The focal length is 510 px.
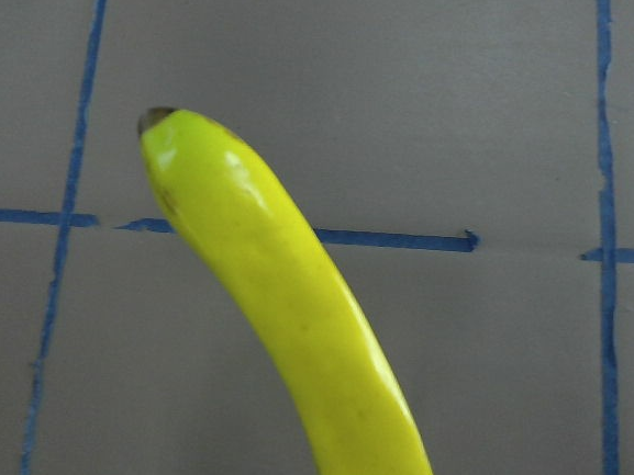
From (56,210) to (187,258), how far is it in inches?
4.23

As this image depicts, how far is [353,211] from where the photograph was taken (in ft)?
1.201

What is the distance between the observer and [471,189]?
0.362 metres

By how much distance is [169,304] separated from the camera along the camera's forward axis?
365mm

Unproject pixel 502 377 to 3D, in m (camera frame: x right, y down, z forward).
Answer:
(0.125, 0.095, 0.339)

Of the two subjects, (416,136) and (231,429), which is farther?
(416,136)

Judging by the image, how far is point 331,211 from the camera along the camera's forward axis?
367 millimetres

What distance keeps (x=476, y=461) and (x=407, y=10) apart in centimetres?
33.1

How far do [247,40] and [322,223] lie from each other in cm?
15.7

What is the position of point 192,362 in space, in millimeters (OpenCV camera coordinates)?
(-87, 88, 357)

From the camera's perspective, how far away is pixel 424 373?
34.3cm

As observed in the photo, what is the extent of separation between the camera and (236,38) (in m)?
0.396

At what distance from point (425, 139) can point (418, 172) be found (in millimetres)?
26

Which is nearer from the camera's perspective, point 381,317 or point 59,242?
point 381,317

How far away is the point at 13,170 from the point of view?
1.282ft

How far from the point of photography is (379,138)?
37.4cm

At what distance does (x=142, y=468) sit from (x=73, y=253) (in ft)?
0.526

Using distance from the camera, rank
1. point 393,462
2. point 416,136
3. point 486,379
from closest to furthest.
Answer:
point 393,462, point 486,379, point 416,136

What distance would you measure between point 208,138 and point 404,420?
77mm

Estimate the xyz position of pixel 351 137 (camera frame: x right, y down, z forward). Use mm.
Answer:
(25, -74, 376)

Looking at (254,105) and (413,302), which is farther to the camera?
(254,105)

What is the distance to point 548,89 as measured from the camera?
371 mm

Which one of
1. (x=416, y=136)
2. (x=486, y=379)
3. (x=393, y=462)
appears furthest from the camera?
(x=416, y=136)
